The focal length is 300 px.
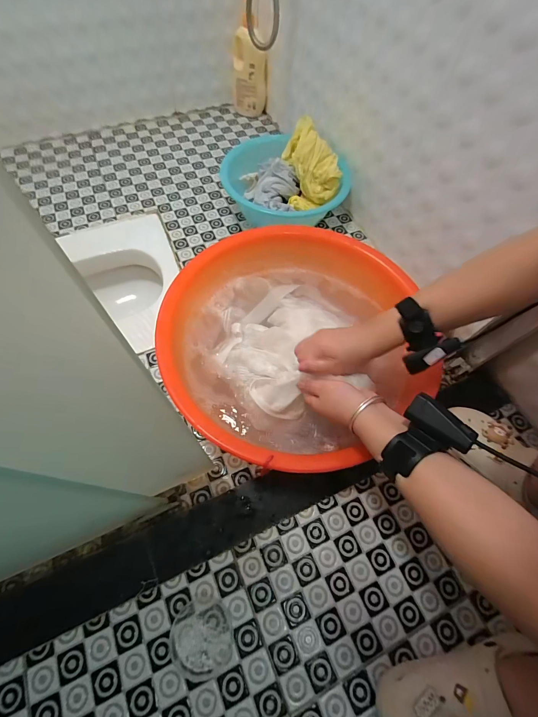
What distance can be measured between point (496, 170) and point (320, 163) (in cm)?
39.3

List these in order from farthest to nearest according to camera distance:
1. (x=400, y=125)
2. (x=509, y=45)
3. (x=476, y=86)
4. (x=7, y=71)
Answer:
(x=7, y=71) → (x=400, y=125) → (x=476, y=86) → (x=509, y=45)

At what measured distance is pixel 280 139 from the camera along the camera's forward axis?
0.82 m

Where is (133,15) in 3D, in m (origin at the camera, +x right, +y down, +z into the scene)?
(-0.337, -0.843, 0.754)

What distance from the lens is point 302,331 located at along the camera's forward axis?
0.53 m

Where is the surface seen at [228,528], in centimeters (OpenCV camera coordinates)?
(-6.6, 26.9, 46.9)

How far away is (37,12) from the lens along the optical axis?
0.68 meters

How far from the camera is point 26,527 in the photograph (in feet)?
1.53

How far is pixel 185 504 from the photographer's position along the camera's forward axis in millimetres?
496

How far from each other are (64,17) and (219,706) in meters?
1.35

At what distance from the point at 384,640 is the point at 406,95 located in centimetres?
90.0

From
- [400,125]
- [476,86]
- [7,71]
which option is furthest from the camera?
[7,71]

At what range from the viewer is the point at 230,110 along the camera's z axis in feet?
3.33

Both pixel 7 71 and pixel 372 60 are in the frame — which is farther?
pixel 7 71

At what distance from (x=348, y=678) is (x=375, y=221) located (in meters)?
0.89

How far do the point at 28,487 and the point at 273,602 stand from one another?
439 millimetres

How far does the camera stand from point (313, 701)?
0.40 metres

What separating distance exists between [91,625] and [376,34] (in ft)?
3.54

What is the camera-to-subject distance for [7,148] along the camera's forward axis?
87.6cm

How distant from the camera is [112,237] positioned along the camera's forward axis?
778 millimetres

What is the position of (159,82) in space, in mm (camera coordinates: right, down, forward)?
(-322, -799, 884)

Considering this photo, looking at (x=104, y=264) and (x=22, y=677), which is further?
(x=104, y=264)

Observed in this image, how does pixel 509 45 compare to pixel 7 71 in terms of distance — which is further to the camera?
pixel 7 71
